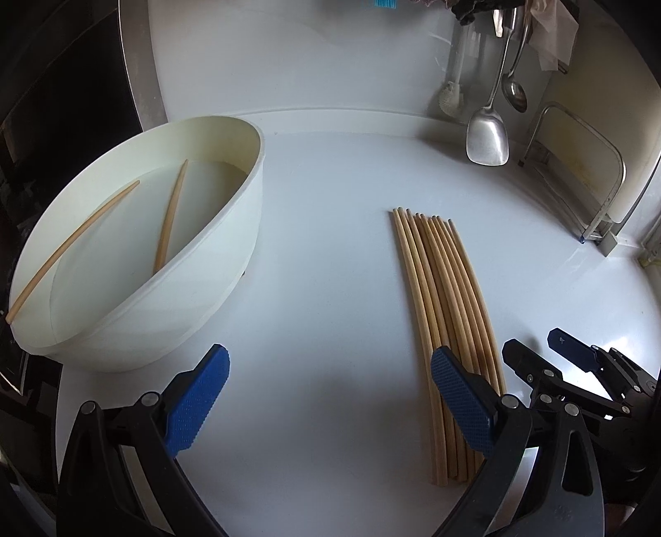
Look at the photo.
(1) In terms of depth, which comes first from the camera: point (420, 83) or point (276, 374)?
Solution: point (276, 374)
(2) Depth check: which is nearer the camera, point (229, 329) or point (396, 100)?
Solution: point (229, 329)
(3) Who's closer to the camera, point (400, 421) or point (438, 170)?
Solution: point (400, 421)
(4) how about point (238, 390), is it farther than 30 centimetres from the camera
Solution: no
